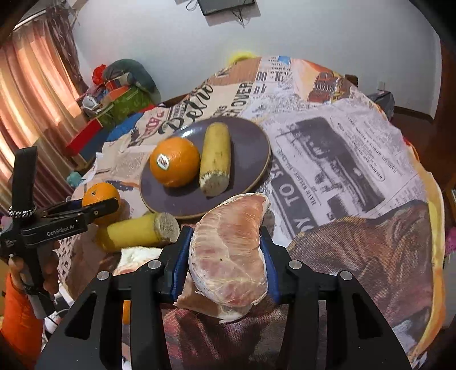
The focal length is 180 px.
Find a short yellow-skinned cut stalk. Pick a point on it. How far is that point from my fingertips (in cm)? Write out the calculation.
Where the fingertips would meet: at (224, 237), depth ≈ 12.9 cm
Short yellow-skinned cut stalk: at (215, 158), depth ≈ 19.8 cm
Forward = object depth − fingertip depth = 19.8 − 12.9 = 6.9 cm
Right of the fingertips ≈ -1.0 cm
Down from the fingertips ≈ -7.1 cm
Straight-line distance = √(forward² + right² + down²) = √(6.9² + (-1.0)² + (-7.1)²) = 10.0 cm
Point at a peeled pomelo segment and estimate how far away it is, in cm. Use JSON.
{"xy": [229, 256], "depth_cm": 9.4}
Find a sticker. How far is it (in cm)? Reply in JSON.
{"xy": [163, 162], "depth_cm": 19.7}
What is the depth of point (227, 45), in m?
1.06
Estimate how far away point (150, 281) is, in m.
0.06
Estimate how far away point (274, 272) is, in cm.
7.6
